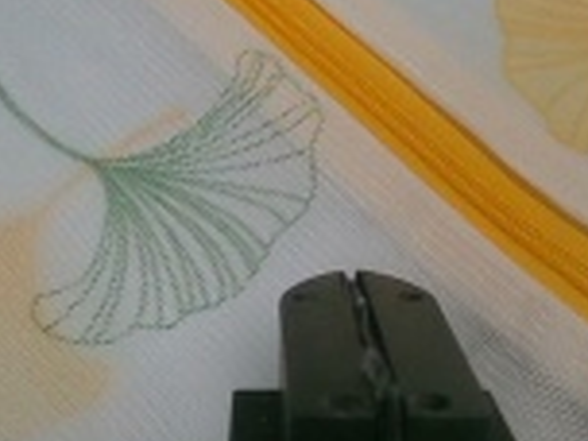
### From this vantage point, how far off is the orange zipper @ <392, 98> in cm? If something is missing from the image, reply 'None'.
13.2 cm from the camera.

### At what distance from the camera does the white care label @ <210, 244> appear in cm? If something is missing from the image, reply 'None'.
None

